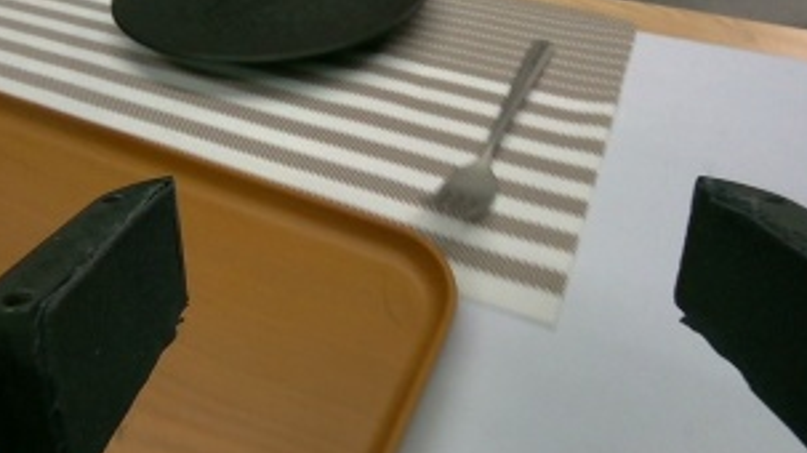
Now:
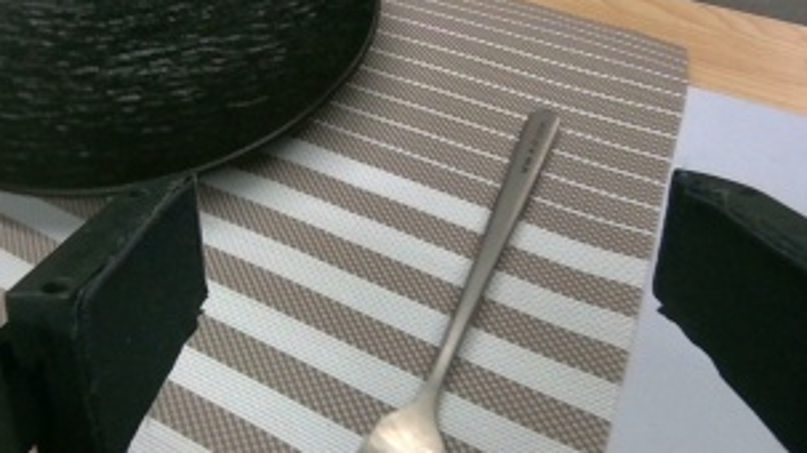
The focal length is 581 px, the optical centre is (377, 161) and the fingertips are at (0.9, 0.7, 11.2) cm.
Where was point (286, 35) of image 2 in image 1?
[364, 1]
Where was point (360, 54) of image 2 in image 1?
[414, 8]
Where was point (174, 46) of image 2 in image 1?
[287, 8]
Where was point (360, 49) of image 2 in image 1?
[419, 0]
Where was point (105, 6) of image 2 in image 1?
out of view
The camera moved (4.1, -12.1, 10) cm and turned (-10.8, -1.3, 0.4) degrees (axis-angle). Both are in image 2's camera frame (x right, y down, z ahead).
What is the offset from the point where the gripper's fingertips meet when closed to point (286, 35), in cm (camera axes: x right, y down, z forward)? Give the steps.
Match in image 1: (364, 1)
Lens distortion: small
Without the rotation = (364, 1) rotated by (10.8, 1.3, -0.4) degrees = (375, -125)
Disparity in y = -125 − 35 = -160 px
Pixels from centre = -125 − 161 = -286 px
Depth = (focal length × move down − pixels from centre × move ahead) / disparity = (581 × (-12.1) − (-286) × 10) / (-160) = (-7030.1 − (-2860)) / (-160) = -4170.1 / (-160) = 26.1 cm
Right of the camera = (x − centre x) × depth / focal length = (286 − 377) × 26.1 / 581 = -4.1 cm
Down from the camera = (y − centre y) × depth / focal length = (35 − 161) × 26.1 / 581 = -5.7 cm
From the fingertips = (right, down, depth) − fingertips = (-4.1, -5.7, 26.1) − (0.9, 0.7, 11.2) = (-5.0, -6.4, 14.9) cm
Would closing now pinch that exact spot? no
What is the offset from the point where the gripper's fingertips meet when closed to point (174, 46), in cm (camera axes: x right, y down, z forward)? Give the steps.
Match in image 1: (287, 8)
Lens distortion: small
Without the rotation = (287, 8) rotated by (10.8, 1.3, -0.4) degrees = (293, -115)
Disparity in y = -115 − 46 = -161 px
Pixels from centre = -115 − 161 = -276 px
Depth = (focal length × move down − pixels from centre × move ahead) / disparity = (581 × (-12.1) − (-276) × 10) / (-161) = (-7030.1 − (-2760)) / (-161) = -4270.1 / (-161) = 26.5 cm
Right of the camera = (x − centre x) × depth / focal length = (174 − 377) × 26.5 / 581 = -9.3 cm
Down from the camera = (y − centre y) × depth / focal length = (46 − 161) × 26.5 / 581 = -5.2 cm
From the fingertips = (right, down, depth) − fingertips = (-9.3, -5.2, 26.5) − (0.9, 0.7, 11.2) = (-10.2, -5.9, 15.3) cm
Would closing now pinch that exact spot? no
